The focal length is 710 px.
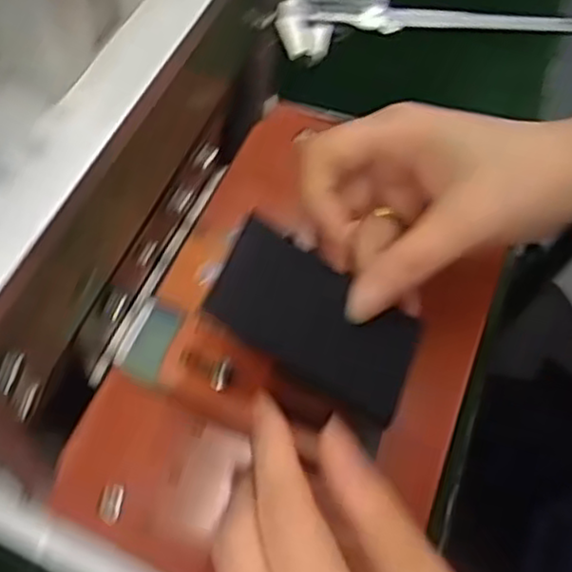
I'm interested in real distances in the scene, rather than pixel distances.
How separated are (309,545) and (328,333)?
3.49 inches

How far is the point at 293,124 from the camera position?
0.371 m

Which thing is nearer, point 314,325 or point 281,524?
point 281,524

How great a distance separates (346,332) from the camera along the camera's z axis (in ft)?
0.938

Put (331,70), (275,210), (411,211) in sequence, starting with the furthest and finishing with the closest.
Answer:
1. (331,70)
2. (275,210)
3. (411,211)

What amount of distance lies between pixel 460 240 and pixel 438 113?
0.053 metres

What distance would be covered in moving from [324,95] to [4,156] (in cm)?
39.7

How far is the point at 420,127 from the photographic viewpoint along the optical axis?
276 millimetres

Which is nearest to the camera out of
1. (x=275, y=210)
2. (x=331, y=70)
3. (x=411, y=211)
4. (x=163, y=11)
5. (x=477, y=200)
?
(x=163, y=11)

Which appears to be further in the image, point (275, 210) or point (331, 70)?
point (331, 70)

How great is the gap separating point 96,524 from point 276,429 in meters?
0.089

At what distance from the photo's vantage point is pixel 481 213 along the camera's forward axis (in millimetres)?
270

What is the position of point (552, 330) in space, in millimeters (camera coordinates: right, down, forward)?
(244, 38, 689)

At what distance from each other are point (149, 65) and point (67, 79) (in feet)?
0.081

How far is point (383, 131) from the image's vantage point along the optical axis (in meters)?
0.274

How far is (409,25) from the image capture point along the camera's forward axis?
0.573 meters

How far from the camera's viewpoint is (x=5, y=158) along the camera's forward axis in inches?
7.35

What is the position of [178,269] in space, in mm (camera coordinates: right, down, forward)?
(-49, -8, 321)

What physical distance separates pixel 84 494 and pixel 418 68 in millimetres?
432

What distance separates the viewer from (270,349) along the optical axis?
28.3 centimetres

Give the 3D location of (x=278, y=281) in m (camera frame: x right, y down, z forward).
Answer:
(-0.003, -0.002, 0.281)

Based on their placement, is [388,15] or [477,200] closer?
[477,200]

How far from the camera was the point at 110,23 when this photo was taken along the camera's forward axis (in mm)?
209
